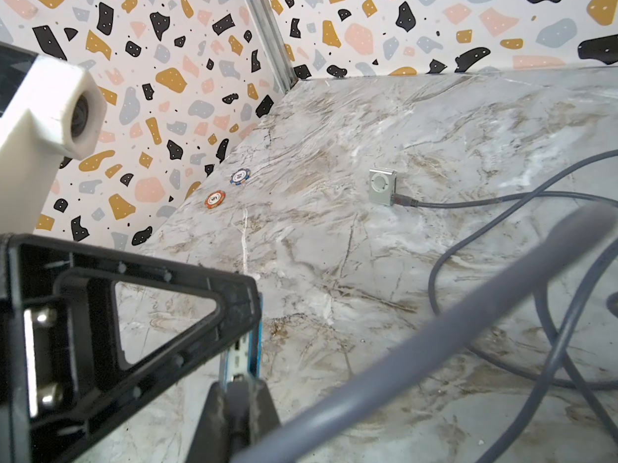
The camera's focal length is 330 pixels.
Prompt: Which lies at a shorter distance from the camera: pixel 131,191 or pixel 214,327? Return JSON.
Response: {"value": "pixel 214,327"}

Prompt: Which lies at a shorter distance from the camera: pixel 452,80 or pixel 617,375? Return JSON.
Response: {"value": "pixel 617,375"}

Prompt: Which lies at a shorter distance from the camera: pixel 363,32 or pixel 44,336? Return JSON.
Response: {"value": "pixel 44,336"}

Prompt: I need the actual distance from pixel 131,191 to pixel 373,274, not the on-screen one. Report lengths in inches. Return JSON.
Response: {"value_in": 18.6}

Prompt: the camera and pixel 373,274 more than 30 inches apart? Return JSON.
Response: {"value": false}

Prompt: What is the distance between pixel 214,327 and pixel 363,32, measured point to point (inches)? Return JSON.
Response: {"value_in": 25.4}

